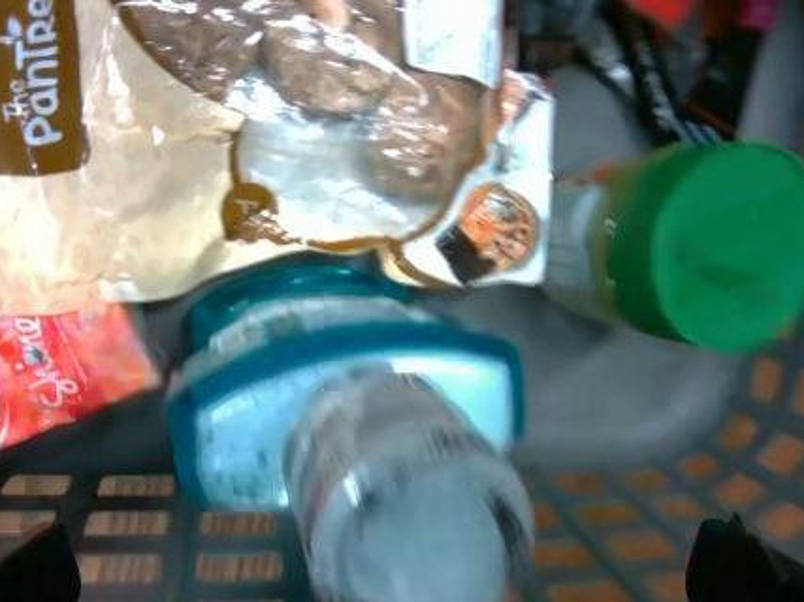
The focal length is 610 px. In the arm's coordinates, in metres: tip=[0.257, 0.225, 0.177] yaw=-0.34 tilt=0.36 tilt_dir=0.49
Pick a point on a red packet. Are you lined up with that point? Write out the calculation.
Red packet: at (10, 379)
Spot straight below the gripper: (378, 556)
Error right in the image ~ -0.091 m
Error up in the image ~ 0.000 m
Image right, in the arm's axes = (cos(yaw), sin(yaw)) = (cos(-0.34), sin(-0.34)) = (0.943, -0.333)
Image up, in the arm's axes = (-sin(yaw), cos(yaw)) = (0.333, 0.943)
Move = error right * image right + error up * image up = -0.091 * (0.943, -0.333) + 0.000 * (0.333, 0.943) = (-0.086, 0.030) m
New position = tip + move = (0.257, 0.225) + (-0.086, 0.030) = (0.171, 0.255) m
Length of the move = sqrt((-0.086)**2 + 0.030**2) = 0.091 m
Lined up (within 0.02 m)? 0.091 >= 0.02, so no
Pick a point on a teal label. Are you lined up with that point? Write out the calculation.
Teal label: at (230, 437)
Spot straight below the gripper: (378, 556)
Error right in the image ~ -0.022 m
Error up in the image ~ 0.011 m
Image right, in the arm's axes = (cos(yaw), sin(yaw)) = (cos(-0.34), sin(-0.34)) = (0.943, -0.333)
Image up, in the arm's axes = (-sin(yaw), cos(yaw)) = (0.333, 0.943)
Move = error right * image right + error up * image up = -0.022 * (0.943, -0.333) + 0.011 * (0.333, 0.943) = (-0.017, 0.018) m
New position = tip + move = (0.257, 0.225) + (-0.017, 0.018) = (0.240, 0.243) m
Length of the move = sqrt((-0.017)**2 + 0.018**2) = 0.025 m
Lined up (within 0.02 m)? 0.025 >= 0.02, so no
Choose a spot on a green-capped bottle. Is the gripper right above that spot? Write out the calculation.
Green-capped bottle: at (718, 247)
Spot straight below the gripper: (378, 556)
Error right in the image ~ 0.124 m
Error up in the image ~ 0.045 m
Image right, in the arm's axes = (cos(yaw), sin(yaw)) = (cos(-0.34), sin(-0.34)) = (0.943, -0.333)
Image up, in the arm's axes = (-sin(yaw), cos(yaw)) = (0.333, 0.943)
Move = error right * image right + error up * image up = 0.124 * (0.943, -0.333) + 0.045 * (0.333, 0.943) = (0.132, 0.001) m
New position = tip + move = (0.257, 0.225) + (0.132, 0.001) = (0.389, 0.226) m
Length of the move = sqrt(0.132**2 + 0.001**2) = 0.132 m
Lined up (within 0.02 m)? 0.132 >= 0.02, so no
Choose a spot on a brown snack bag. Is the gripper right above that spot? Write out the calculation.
Brown snack bag: at (160, 132)
Spot straight below the gripper: (378, 556)
Error right in the image ~ -0.040 m
Error up in the image ~ 0.077 m
Image right, in the arm's axes = (cos(yaw), sin(yaw)) = (cos(-0.34), sin(-0.34)) = (0.943, -0.333)
Image up, in the arm's axes = (-sin(yaw), cos(yaw)) = (0.333, 0.943)
Move = error right * image right + error up * image up = -0.040 * (0.943, -0.333) + 0.077 * (0.333, 0.943) = (-0.012, 0.086) m
New position = tip + move = (0.257, 0.225) + (-0.012, 0.086) = (0.245, 0.311) m
Length of the move = sqrt((-0.012)**2 + 0.086**2) = 0.087 m
Lined up (within 0.02 m)? 0.087 >= 0.02, so no
